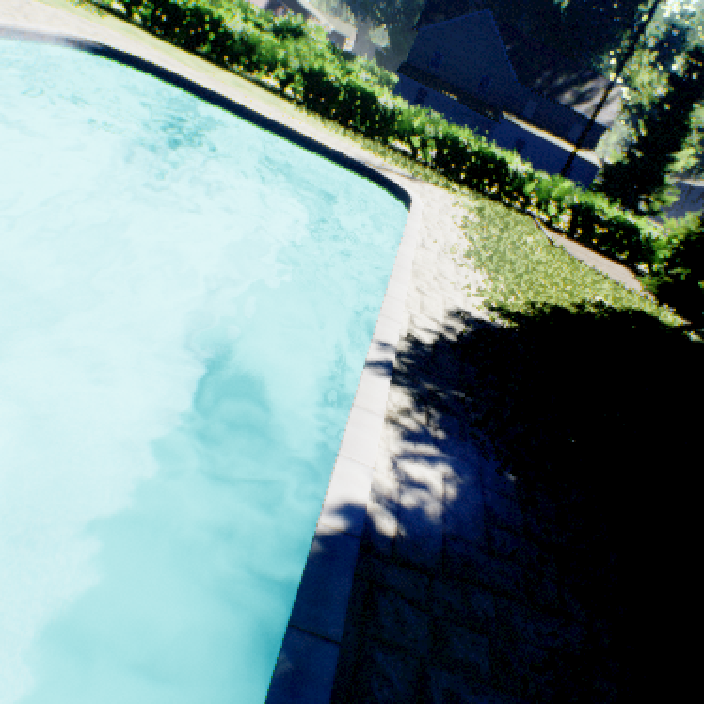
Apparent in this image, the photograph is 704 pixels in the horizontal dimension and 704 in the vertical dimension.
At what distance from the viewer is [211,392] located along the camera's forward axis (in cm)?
934

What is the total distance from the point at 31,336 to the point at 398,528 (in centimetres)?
664

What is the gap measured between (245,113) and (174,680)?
54.0ft

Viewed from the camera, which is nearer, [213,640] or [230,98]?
[213,640]

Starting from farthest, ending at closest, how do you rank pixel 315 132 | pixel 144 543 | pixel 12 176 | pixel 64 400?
pixel 315 132, pixel 12 176, pixel 64 400, pixel 144 543

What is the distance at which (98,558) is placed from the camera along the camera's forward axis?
598 cm

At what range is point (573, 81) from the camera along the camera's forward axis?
5720 centimetres

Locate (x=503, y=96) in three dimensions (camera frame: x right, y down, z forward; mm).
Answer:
(14799, -24585, 56335)

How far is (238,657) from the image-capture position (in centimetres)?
555

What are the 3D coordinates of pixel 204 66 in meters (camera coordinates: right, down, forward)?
(-5.15, -10.25, 22.24)

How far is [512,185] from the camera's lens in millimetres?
24953

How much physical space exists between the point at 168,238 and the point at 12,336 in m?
6.50

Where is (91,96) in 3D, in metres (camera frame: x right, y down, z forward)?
(-7.18, -7.18, 17.78)

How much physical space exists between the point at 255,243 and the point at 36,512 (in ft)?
39.1

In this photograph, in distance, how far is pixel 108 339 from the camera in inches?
376

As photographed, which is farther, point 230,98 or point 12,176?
point 230,98

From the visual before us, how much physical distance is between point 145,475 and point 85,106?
47.2 feet

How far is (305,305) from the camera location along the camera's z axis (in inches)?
566

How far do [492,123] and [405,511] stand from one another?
59.4 m

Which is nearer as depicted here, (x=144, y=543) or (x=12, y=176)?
(x=144, y=543)

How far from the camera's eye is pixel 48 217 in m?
12.9

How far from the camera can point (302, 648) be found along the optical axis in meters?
3.21

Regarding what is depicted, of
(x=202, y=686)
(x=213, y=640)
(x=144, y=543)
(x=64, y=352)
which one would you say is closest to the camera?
(x=202, y=686)
